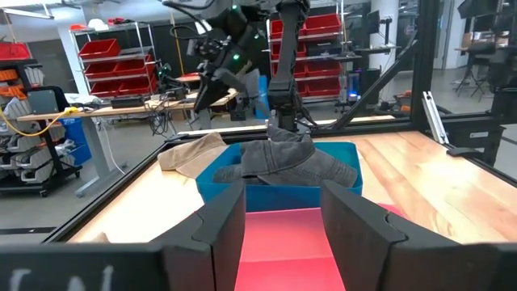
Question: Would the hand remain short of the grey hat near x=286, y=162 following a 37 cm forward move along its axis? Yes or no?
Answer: No

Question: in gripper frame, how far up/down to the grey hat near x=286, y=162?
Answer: The gripper should go 9.9 cm down.

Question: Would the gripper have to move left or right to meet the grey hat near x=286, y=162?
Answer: Right, judging by the image.

